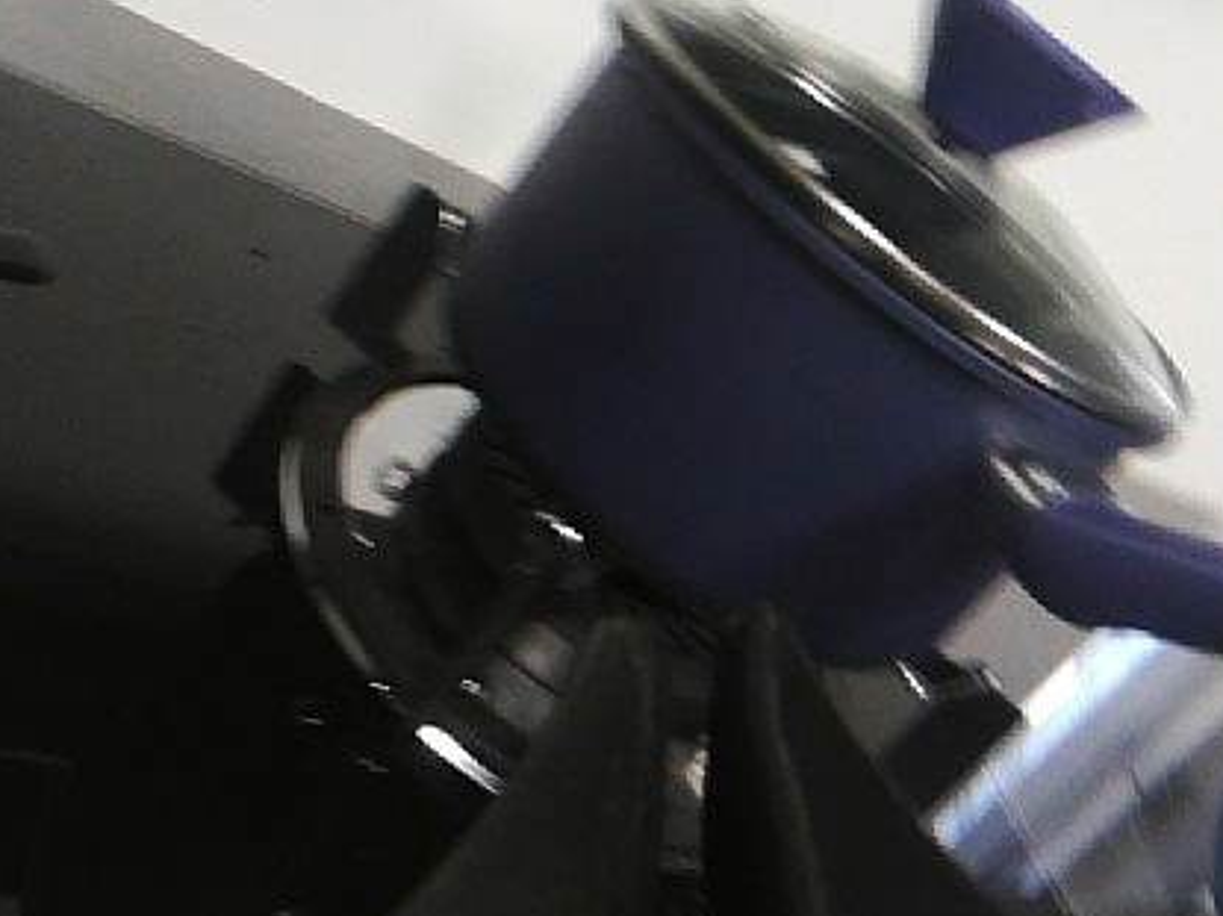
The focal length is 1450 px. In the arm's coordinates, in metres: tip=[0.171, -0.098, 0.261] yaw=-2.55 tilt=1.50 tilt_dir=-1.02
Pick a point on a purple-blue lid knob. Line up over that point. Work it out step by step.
Purple-blue lid knob: pixel (1006, 83)
Spot straight below the gripper: below the picture
Error right in the picture ≈ 0.065 m
Error up in the picture ≈ 0.225 m
Picture right, in the arm's axes = (cos(yaw), sin(yaw)) = (cos(-2.55), sin(-2.55)) = (-0.830, -0.558)
Picture up, in the arm's axes = (-sin(yaw), cos(yaw)) = (0.558, -0.830)
Move = error right × picture right + error up × picture up = 0.065 × (-0.830, -0.558) + 0.225 × (0.558, -0.830) = (0.072, -0.223) m
Goal = tip + move = (0.171, -0.098) + (0.072, -0.223) = (0.243, -0.321) m
Length of the move = √(0.072² + (-0.223)²) = 0.234 m
Lined up to begin with (within 0.02 m)? 0.234 ≥ 0.02, so no
